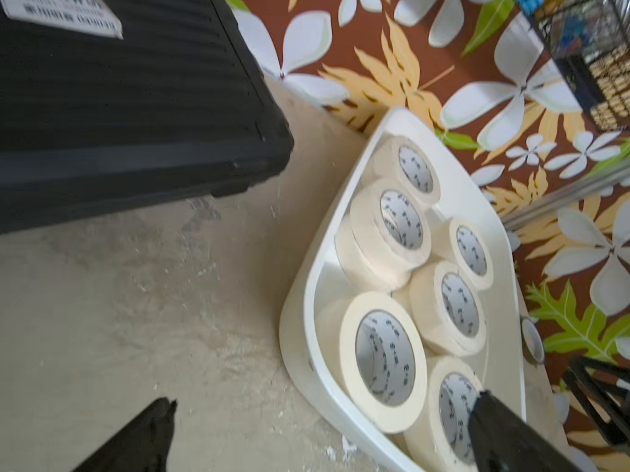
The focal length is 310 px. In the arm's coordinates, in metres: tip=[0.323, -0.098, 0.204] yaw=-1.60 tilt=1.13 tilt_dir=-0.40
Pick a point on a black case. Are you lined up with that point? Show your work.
Black case: at (49, 125)
Going straight down, the gripper lands at: (169, 427)
Offset right in the picture ~ -0.122 m
Offset up in the picture ~ 0.147 m
Picture right, in the arm's axes = (cos(yaw), sin(yaw)) = (cos(-1.60), sin(-1.60)) = (-0.029, -1.000)
Picture up, in the arm's axes = (-sin(yaw), cos(yaw)) = (1.000, -0.029)
Move = offset right * picture right + offset up * picture up = -0.122 * (-0.029, -1.000) + 0.147 * (1.000, -0.029) = (0.151, 0.118) m
Goal = tip + move = (0.323, -0.098) + (0.151, 0.118) = (0.474, 0.020) m
Length of the move = sqrt(0.151**2 + 0.118**2) = 0.192 m
Lined up (within 0.02 m)? 0.192 >= 0.02, so no
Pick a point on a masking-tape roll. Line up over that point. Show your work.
Masking-tape roll: at (458, 243)
Going straight down, the gripper lands at: (169, 427)
Offset right in the picture ~ 0.340 m
Offset up in the picture ~ 0.231 m
Picture right, in the arm's axes = (cos(yaw), sin(yaw)) = (cos(-1.60), sin(-1.60)) = (-0.029, -1.000)
Picture up, in the arm's axes = (-sin(yaw), cos(yaw)) = (1.000, -0.029)
Move = offset right * picture right + offset up * picture up = 0.340 * (-0.029, -1.000) + 0.231 * (1.000, -0.029) = (0.221, -0.347) m
Goal = tip + move = (0.323, -0.098) + (0.221, -0.347) = (0.544, -0.445) m
Length of the move = sqrt(0.221**2 + (-0.347)**2) = 0.411 m
Lined up to begin with (within 0.02 m)? 0.411 >= 0.02, so no
